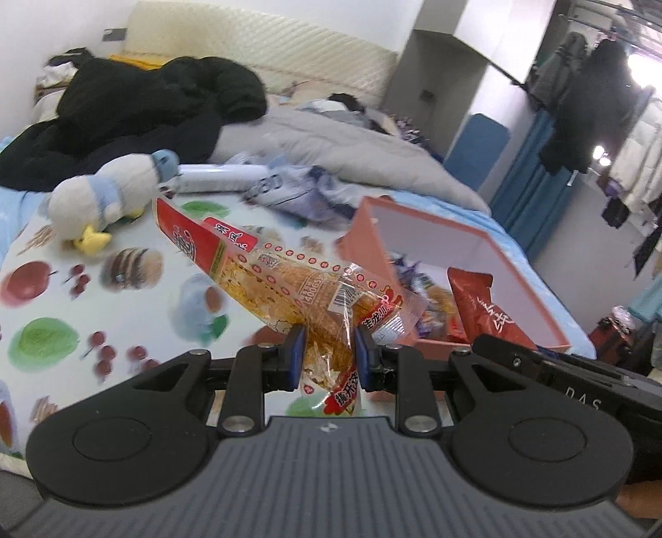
Can you tell me whether the spot at pixel (352, 46) or the spot at pixel (431, 86) is closer to the camera? Answer: the spot at pixel (352, 46)
between the spot at pixel (107, 245) and the spot at pixel (458, 73) which is further from camera Answer: the spot at pixel (458, 73)
What's the z-distance of the spot at pixel (395, 133) from the camera? Answer: approx. 1.70 m
